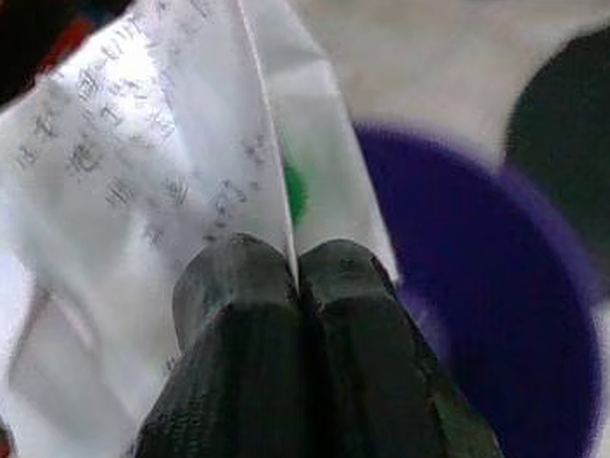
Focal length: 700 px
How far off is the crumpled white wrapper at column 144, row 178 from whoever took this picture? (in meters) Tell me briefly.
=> 0.128 meters or so.
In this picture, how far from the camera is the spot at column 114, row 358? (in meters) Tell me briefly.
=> 0.132 meters from the camera.
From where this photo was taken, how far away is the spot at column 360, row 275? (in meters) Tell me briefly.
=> 0.090 meters, roughly.
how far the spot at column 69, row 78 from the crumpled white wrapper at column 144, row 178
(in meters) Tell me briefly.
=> Around 0.023 meters, point to point.
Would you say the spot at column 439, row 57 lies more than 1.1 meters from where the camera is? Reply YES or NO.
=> NO.
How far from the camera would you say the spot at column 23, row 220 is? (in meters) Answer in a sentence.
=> It's 0.130 meters away.
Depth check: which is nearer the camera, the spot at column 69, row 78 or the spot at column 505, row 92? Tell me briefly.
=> the spot at column 69, row 78
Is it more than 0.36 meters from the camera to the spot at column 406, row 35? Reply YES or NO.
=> YES.
